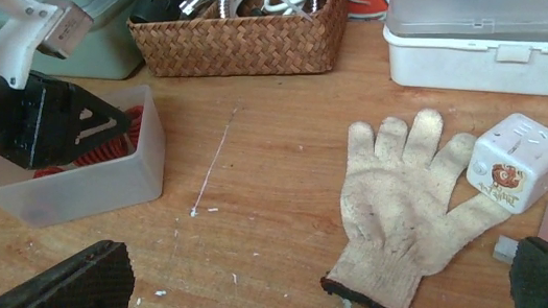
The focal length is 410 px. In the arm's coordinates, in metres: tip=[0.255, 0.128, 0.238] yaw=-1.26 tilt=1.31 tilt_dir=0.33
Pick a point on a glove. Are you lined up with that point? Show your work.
Glove: at (405, 235)
Going straight down, the gripper lands: below the image
Gap right in the image ≈ 0.047 m
Gap up in the image ≈ 0.136 m
Image right, in the arm's axes = (cos(yaw), sin(yaw)) = (cos(-1.26), sin(-1.26)) = (0.306, -0.952)
Image up, in the arm's axes = (-sin(yaw), cos(yaw)) = (0.952, 0.306)
Move = gap right × image right + gap up × image up = 0.047 × (0.306, -0.952) + 0.136 × (0.952, 0.306) = (0.144, -0.003) m
New position = tip + move = (0.255, 0.128) + (0.144, -0.003) = (0.399, 0.125) m
Distance to move = √(0.144² + (-0.003)²) = 0.144 m
Lined up (within 0.02 m)? 0.144 ≥ 0.02, so no
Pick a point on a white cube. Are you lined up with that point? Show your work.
White cube: at (519, 157)
Going straight down, the gripper lands: below the image
Gap right in the image ≈ 0.140 m
Gap up in the image ≈ 0.169 m
Image right, in the arm's axes = (cos(yaw), sin(yaw)) = (cos(-1.26), sin(-1.26)) = (0.306, -0.952)
Image up, in the arm's axes = (-sin(yaw), cos(yaw)) = (0.952, 0.306)
Move = gap right × image right + gap up × image up = 0.140 × (0.306, -0.952) + 0.169 × (0.952, 0.306) = (0.204, -0.082) m
New position = tip + move = (0.255, 0.128) + (0.204, -0.082) = (0.459, 0.046) m
Distance to move = √(0.204² + (-0.082)²) = 0.220 m
Lined up (within 0.02 m)? 0.220 ≥ 0.02, so no
